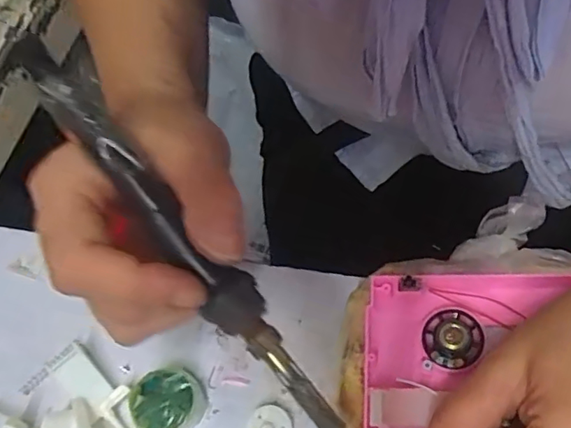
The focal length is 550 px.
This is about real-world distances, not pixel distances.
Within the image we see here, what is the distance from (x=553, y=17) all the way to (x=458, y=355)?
0.150 m

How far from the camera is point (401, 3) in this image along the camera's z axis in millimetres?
207

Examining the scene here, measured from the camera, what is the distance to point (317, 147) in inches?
15.69

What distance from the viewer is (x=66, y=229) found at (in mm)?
195

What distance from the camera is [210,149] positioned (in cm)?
22.6

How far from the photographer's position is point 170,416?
0.893ft

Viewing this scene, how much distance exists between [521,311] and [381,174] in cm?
16.6

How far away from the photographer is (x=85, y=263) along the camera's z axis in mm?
192

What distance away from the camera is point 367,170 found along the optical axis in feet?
1.271

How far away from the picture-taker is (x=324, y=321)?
0.977 feet

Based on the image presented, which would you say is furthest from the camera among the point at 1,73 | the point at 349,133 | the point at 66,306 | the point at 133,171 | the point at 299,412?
the point at 1,73

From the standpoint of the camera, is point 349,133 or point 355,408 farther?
point 349,133

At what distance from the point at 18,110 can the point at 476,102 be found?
34.2 cm

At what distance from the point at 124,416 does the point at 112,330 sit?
3.42 inches

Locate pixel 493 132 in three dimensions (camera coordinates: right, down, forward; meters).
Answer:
(0.109, -0.043, 0.274)

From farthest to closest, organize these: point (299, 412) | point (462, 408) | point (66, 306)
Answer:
point (66, 306) > point (299, 412) > point (462, 408)

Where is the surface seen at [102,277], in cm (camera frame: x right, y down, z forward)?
(-5.9, 2.2, 19.3)

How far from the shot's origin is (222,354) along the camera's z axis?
30.0cm

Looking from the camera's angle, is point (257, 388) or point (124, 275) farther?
point (257, 388)

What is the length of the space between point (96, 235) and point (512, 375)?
0.152 meters

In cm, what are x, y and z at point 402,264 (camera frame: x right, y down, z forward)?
(6.0, 2.6, 26.7)

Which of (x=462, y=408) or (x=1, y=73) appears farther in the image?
(x=1, y=73)

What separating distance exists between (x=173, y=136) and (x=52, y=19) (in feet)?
0.974
